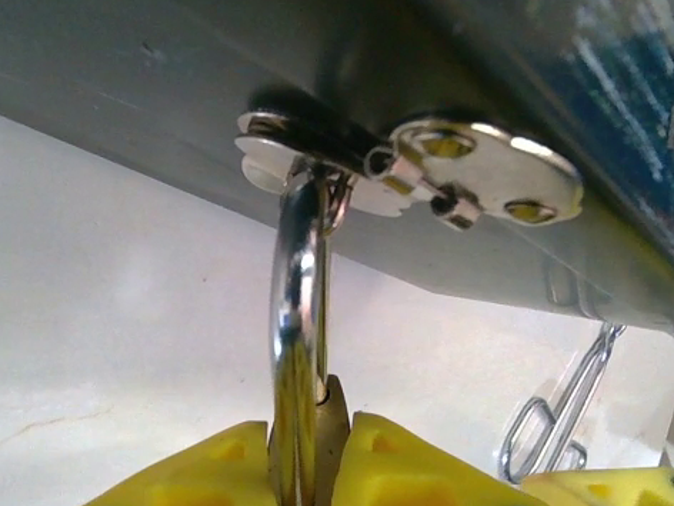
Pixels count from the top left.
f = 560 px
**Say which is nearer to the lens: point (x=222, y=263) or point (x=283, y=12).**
point (x=283, y=12)

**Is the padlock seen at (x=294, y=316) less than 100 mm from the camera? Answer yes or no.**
yes

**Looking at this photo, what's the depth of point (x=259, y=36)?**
54 mm

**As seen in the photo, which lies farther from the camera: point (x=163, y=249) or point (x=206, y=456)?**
point (x=163, y=249)

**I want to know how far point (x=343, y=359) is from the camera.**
200 mm

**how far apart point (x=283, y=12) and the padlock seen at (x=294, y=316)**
34 mm

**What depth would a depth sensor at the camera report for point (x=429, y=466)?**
75 mm

